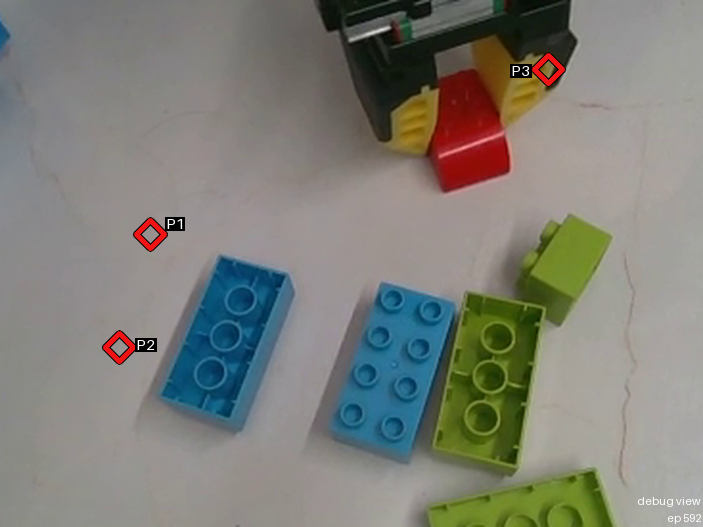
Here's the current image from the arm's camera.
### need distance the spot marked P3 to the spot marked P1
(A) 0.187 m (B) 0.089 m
(A)

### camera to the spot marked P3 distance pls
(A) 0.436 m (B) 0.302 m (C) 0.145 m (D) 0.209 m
(B)

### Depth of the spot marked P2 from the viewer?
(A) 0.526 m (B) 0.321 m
(B)

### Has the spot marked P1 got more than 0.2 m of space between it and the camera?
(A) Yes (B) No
(A)

